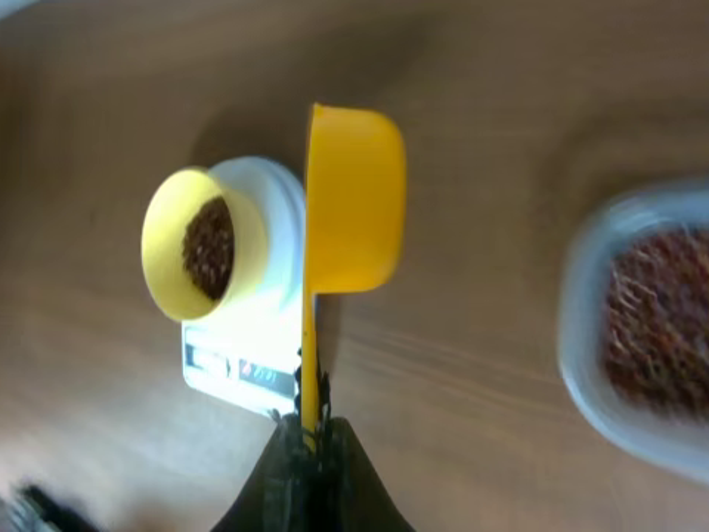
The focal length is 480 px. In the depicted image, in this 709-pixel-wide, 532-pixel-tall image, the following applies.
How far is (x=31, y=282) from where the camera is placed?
684mm

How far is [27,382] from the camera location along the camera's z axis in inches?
27.07

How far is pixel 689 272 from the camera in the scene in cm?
23.4

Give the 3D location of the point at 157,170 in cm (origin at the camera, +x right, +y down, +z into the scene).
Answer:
(-22.3, -10.8, 52.7)

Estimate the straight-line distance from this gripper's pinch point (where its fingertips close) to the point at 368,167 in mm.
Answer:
74

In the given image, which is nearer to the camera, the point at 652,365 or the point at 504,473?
the point at 652,365

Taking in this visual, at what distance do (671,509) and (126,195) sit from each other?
0.574m

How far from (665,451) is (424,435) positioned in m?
0.164

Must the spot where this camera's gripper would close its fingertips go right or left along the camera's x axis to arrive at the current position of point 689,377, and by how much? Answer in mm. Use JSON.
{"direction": "right", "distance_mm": 164}

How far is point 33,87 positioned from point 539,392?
2.630ft

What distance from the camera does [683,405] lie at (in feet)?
0.779

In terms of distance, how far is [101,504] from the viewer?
1.894ft

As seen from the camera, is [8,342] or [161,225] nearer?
[161,225]

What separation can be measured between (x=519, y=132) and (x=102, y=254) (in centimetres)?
50.4

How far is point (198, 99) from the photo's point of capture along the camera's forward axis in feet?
1.615

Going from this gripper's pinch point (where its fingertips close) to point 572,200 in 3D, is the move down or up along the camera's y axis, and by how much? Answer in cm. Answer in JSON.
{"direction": "up", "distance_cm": 7.6}

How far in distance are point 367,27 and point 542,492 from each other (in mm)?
362

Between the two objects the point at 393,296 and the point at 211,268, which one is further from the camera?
the point at 211,268

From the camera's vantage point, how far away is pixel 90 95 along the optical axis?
23.80 inches

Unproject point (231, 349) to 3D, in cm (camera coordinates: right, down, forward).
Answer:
(-11.3, 7.6, 43.1)

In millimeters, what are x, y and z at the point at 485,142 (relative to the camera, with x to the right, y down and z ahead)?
(89, -85, 335)

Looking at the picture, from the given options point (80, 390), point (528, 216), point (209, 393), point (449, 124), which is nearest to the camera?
point (528, 216)

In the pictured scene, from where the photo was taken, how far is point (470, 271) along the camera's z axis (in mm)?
338

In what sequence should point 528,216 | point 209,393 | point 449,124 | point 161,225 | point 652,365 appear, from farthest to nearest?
point 209,393 → point 161,225 → point 449,124 → point 528,216 → point 652,365

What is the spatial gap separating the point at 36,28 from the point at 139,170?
1.227ft

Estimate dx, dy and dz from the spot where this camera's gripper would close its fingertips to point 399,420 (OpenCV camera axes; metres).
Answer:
(0.040, 0.082, 0.270)

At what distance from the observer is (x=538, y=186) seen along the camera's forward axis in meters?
0.317
